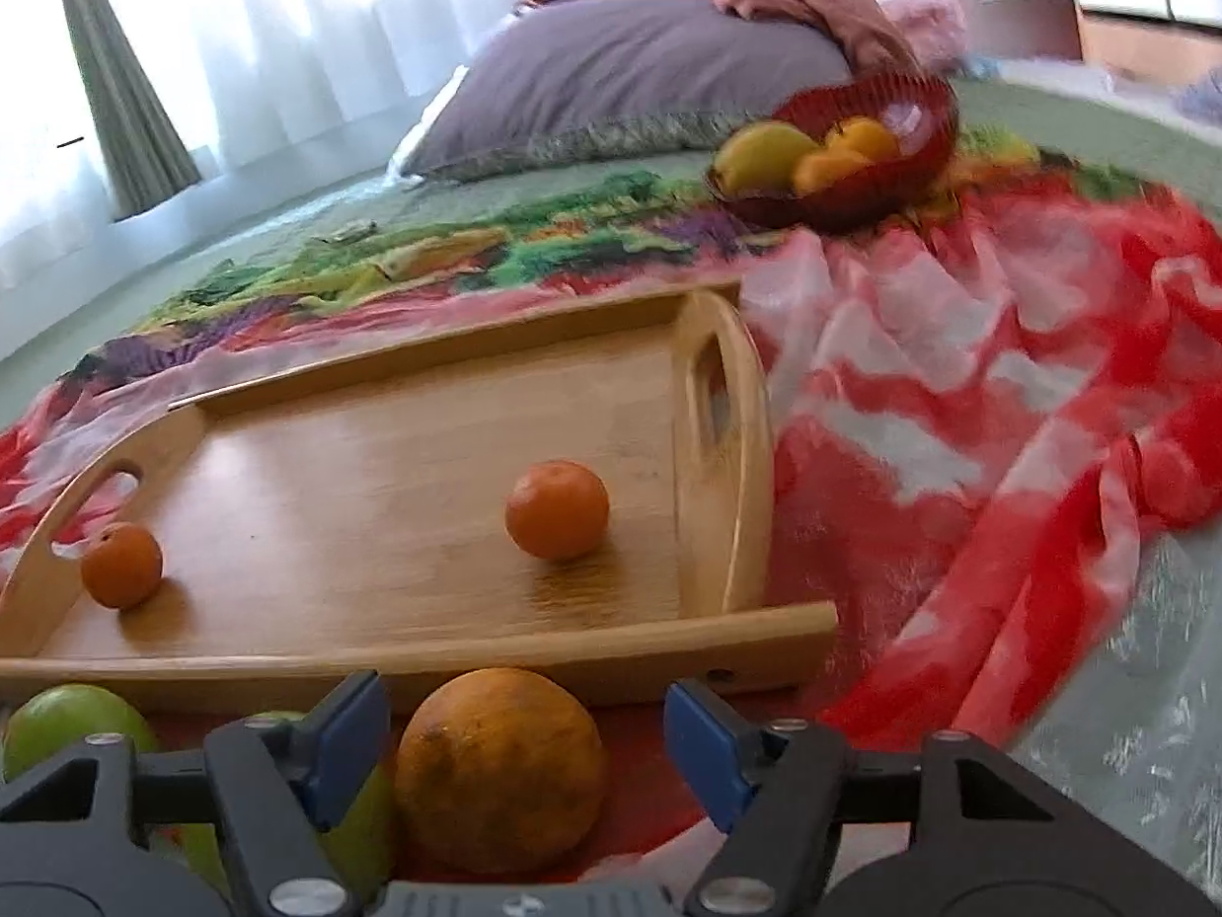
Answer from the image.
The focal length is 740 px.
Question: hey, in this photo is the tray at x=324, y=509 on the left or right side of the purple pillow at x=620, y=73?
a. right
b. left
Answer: b

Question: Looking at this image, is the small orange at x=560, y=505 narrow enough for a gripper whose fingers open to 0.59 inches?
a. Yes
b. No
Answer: b

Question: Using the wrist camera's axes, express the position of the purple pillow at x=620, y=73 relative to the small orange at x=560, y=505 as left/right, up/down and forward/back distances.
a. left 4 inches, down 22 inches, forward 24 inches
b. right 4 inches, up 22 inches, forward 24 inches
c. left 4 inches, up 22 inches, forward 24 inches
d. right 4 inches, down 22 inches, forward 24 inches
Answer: b

